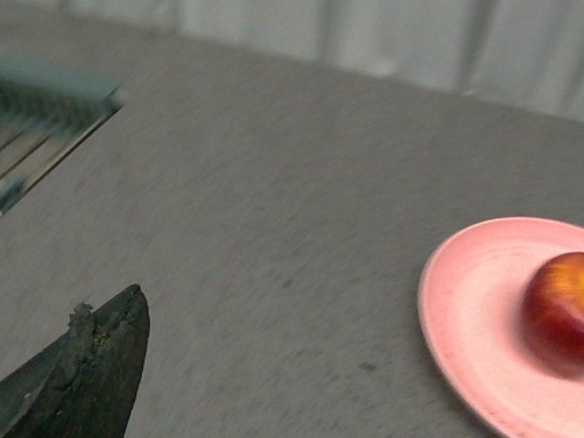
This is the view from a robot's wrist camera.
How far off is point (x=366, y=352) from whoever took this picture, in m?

0.401 metres or so.

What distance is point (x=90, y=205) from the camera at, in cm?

50.9 centimetres, roughly.

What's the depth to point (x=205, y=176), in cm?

I'd say 54.7 centimetres.

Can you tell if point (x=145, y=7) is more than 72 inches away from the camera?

no

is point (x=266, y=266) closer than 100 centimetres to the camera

yes

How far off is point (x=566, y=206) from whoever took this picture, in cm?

Looks like 54.2 centimetres.

